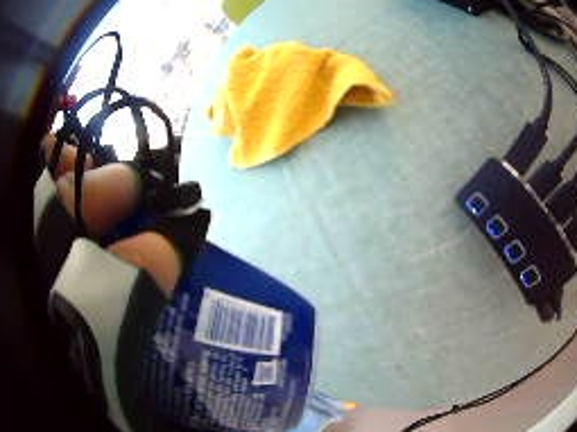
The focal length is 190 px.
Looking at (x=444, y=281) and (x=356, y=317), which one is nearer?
(x=444, y=281)

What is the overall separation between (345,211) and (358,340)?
0.130m

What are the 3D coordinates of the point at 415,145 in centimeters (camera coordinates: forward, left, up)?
(9.9, -8.4, 4.8)

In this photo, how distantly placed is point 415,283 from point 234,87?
0.227 metres

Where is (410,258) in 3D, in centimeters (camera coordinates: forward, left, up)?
(11.1, -8.5, -3.3)

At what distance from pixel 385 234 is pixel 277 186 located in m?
0.123

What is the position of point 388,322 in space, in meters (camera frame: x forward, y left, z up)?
(0.126, -0.079, -0.094)

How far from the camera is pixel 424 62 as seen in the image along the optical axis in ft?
0.260

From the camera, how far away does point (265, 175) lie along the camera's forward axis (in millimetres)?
214

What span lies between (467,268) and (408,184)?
7.4 cm

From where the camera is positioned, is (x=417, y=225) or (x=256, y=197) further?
(x=256, y=197)

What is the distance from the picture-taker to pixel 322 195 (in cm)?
16.1

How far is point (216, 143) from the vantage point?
0.322 meters

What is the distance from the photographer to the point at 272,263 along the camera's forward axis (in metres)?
0.222

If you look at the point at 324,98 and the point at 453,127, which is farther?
the point at 324,98

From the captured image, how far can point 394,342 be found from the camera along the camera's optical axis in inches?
4.77

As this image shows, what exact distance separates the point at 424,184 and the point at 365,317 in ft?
0.408

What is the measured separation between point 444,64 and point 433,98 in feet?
0.118

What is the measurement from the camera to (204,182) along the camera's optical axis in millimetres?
384

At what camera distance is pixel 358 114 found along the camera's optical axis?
0.126 meters

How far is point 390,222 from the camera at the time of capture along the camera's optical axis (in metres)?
0.120

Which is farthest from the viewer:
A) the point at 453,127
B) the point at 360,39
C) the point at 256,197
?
the point at 256,197

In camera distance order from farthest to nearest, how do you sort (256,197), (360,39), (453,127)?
1. (256,197)
2. (360,39)
3. (453,127)
